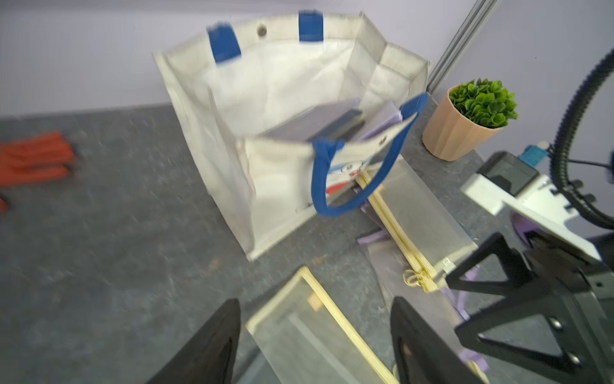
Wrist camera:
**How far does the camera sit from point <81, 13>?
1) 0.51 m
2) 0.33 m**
2)

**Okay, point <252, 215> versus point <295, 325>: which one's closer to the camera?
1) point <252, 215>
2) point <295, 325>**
1)

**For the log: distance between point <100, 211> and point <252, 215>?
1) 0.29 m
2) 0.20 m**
1)

